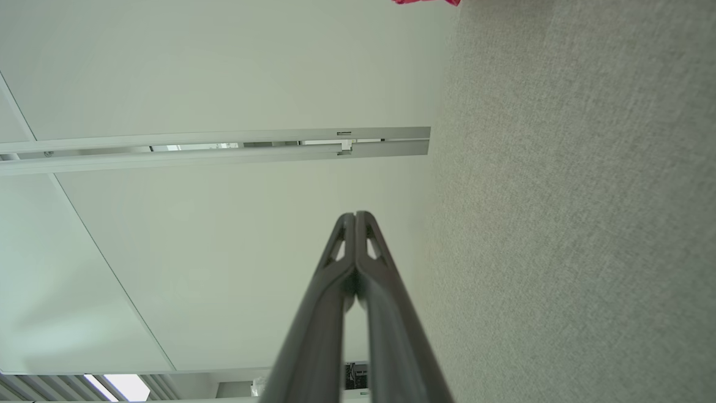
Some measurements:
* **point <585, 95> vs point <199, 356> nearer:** point <585, 95>
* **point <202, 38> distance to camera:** 61.5cm
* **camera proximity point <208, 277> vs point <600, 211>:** point <600, 211>
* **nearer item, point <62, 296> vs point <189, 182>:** point <189, 182>
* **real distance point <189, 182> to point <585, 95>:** 85.9cm
